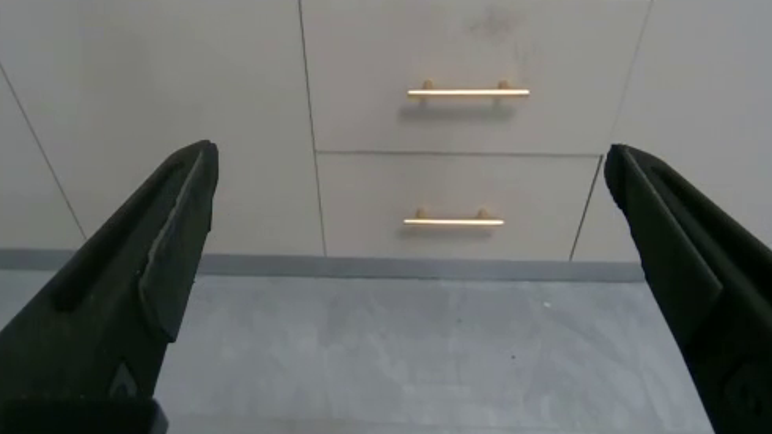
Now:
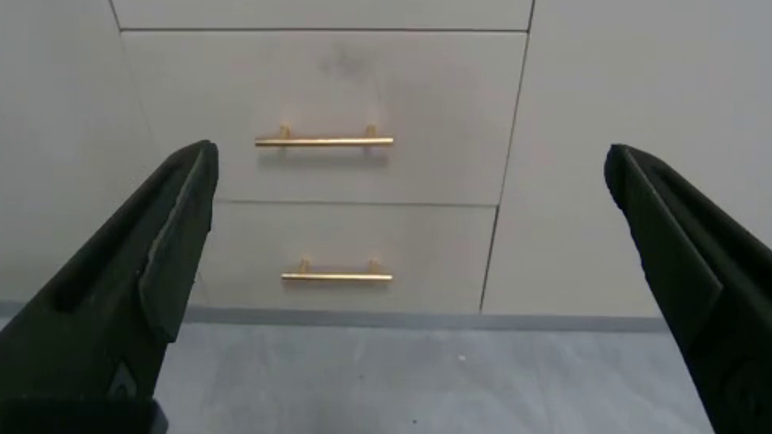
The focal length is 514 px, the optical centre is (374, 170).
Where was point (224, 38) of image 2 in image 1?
[390, 1]
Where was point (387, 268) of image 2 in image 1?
[496, 215]
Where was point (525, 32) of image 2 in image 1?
out of view
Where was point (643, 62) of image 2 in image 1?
[745, 24]
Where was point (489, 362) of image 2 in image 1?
[573, 308]
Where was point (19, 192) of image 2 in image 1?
[172, 145]
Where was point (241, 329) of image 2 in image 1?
[341, 282]
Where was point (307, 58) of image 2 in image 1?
[459, 20]
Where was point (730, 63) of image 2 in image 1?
out of view
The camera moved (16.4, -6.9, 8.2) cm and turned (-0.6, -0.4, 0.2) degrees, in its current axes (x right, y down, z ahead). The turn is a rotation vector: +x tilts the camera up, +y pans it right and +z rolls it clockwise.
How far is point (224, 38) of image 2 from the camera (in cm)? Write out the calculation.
Same point in image 1: (390, 1)
Lens distortion: small
With the camera's turn undone = (390, 1) rotated by (0.6, 0.4, -0.2) degrees = (393, -5)
Shift in x = 393 - 224 = 169 px
Pixels from centre = 393 - 374 = 19 px
Depth = (focal length × move right - pixels from centre × move ahead) / shift = (514 × 16.4 - 19 × 8.2) / 169 = (8429.6 - 155.8) / 169 = 8273.8 / 169 = 49.0 cm
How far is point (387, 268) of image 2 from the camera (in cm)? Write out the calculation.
Same point in image 1: (496, 215)
Lens distortion: small
With the camera's turn undone = (496, 215) rotated by (0.6, 0.4, -0.2) degrees = (500, 209)
Shift in x = 500 - 387 = 113 px
Pixels from centre = 500 - 374 = 126 px
Depth = (focal length × move right - pixels from centre × move ahead) / shift = (514 × 16.4 - 126 × 8.2) / 113 = (8429.6 - 1033.2) / 113 = 7396.4 / 113 = 65.5 cm
